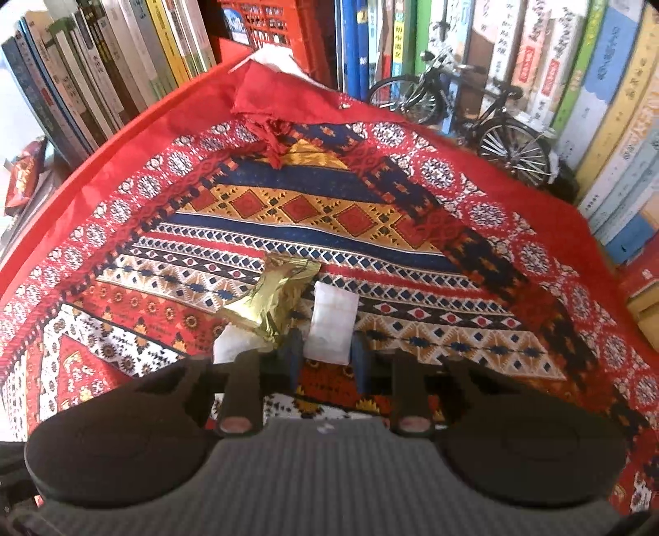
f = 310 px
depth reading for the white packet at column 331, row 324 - 14.0 cm.
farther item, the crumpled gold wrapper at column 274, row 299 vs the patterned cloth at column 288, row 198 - The patterned cloth.
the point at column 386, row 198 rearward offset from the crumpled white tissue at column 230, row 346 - 6.7 cm.
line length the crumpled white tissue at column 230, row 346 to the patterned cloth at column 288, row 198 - 12.7 cm.
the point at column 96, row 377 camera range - 19.3 cm.
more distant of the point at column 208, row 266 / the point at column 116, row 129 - The point at column 116, row 129.
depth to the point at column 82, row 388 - 18.9 cm.
